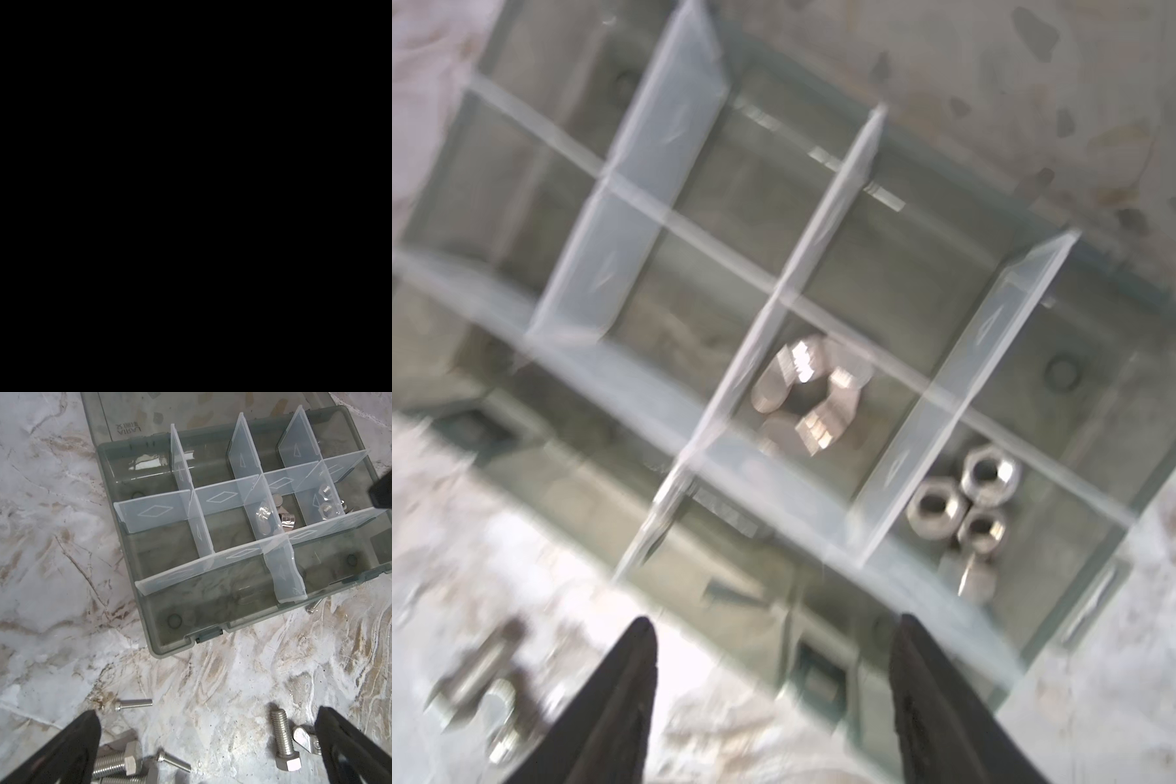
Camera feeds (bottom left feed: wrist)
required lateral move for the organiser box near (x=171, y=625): left
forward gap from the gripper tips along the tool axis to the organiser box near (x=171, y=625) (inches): 5.5
